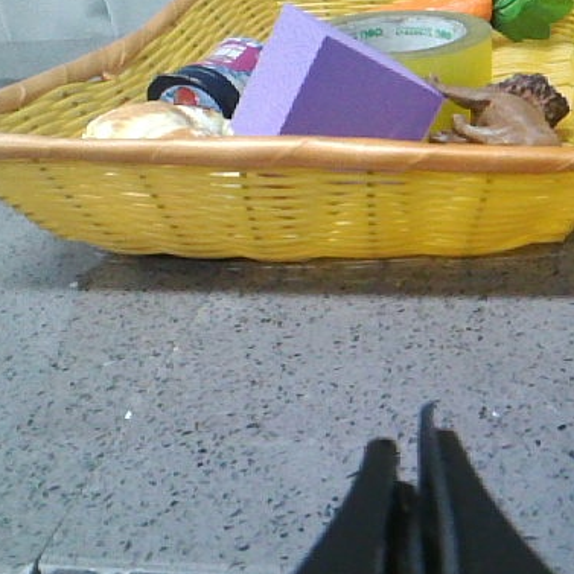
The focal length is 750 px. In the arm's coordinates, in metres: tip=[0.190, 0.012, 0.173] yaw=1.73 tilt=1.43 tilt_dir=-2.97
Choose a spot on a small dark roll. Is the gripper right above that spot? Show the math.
Small dark roll: at (206, 79)
Where the gripper would land: below the image
Error right in the image ≈ -0.106 m
Error up in the image ≈ 0.308 m
Image right, in the arm's axes = (cos(yaw), sin(yaw)) = (cos(1.73), sin(1.73)) = (-0.159, 0.987)
Image up, in the arm's axes = (-sin(yaw), cos(yaw)) = (-0.987, -0.159)
Move = error right × image right + error up × image up = -0.106 × (-0.159, 0.987) + 0.308 × (-0.987, -0.159) = (-0.287, -0.154) m
Goal = tip + move = (0.190, 0.012) + (-0.287, -0.154) = (-0.097, -0.142) m
Length of the move = √((-0.287)² + (-0.154)²) = 0.326 m
Lined up (within 0.02 m)? 0.326 ≥ 0.02, so no
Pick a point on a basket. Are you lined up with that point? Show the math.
Basket: at (300, 209)
Where the gripper would land: below the image
Error right in the image ≈ -0.042 m
Error up in the image ≈ 0.167 m
Image right, in the arm's axes = (cos(yaw), sin(yaw)) = (cos(1.73), sin(1.73)) = (-0.159, 0.987)
Image up, in the arm's axes = (-sin(yaw), cos(yaw)) = (-0.987, -0.159)
Move = error right × image right + error up × image up = -0.042 × (-0.159, 0.987) + 0.167 × (-0.987, -0.159) = (-0.158, -0.068) m
Goal = tip + move = (0.190, 0.012) + (-0.158, -0.068) = (0.032, -0.056) m
Length of the move = √((-0.158)² + (-0.068)²) = 0.172 m
Lined up (within 0.02 m)? 0.172 ≥ 0.02, so no
